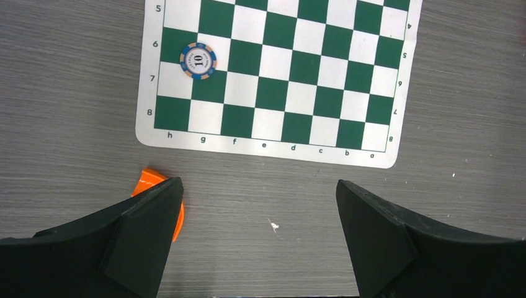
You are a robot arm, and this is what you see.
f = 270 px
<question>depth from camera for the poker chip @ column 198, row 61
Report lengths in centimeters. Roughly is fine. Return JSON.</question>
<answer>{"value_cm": 30}</answer>
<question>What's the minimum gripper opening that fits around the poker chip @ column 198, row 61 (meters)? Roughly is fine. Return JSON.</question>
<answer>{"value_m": 0.04}</answer>
